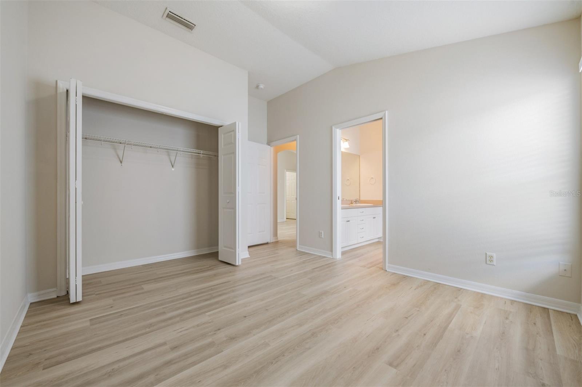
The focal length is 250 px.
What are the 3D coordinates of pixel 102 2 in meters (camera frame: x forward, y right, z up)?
(2.71, -2.04, 2.08)

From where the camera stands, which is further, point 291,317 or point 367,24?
point 367,24

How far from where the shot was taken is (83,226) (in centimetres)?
316

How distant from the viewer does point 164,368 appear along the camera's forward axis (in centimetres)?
147

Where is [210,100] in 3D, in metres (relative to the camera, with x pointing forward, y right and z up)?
(3.70, -1.19, 1.38)

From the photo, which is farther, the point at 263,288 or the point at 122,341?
the point at 263,288

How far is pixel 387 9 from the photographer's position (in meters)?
2.48

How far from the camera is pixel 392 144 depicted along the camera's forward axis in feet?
11.0

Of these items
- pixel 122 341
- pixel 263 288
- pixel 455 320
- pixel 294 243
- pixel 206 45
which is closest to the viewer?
pixel 122 341

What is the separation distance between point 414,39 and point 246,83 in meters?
2.50

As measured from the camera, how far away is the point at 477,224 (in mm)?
2691

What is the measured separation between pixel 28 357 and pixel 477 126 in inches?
165

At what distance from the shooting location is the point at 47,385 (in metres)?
1.33

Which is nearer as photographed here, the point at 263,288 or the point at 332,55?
the point at 263,288

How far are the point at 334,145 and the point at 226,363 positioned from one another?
3.27m

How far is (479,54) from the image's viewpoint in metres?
2.67

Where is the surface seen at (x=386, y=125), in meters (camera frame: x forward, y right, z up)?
(3.37, 1.29, 0.91)

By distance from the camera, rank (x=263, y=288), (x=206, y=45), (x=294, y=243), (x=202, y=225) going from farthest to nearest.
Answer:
(x=294, y=243), (x=202, y=225), (x=206, y=45), (x=263, y=288)

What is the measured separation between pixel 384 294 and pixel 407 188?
1391 mm

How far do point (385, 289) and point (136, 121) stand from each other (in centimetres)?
400

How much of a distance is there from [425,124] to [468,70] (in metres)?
0.66

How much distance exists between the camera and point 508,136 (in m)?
2.52

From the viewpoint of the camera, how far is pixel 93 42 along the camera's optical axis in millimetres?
2732
